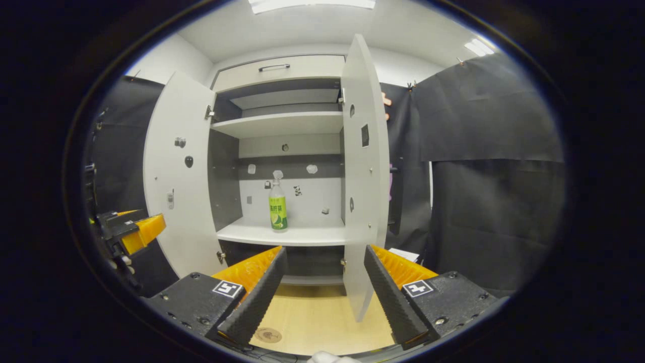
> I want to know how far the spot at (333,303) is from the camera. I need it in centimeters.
That's 48.9 centimeters.
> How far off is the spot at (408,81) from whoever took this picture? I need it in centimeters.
Somewhere near 89.1 centimeters.
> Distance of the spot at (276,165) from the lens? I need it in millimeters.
That's 698 millimeters.
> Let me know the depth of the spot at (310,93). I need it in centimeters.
I'd say 55.6 centimeters.
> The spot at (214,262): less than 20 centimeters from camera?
Nope.
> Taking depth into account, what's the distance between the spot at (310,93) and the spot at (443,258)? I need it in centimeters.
I get 124.4 centimeters.
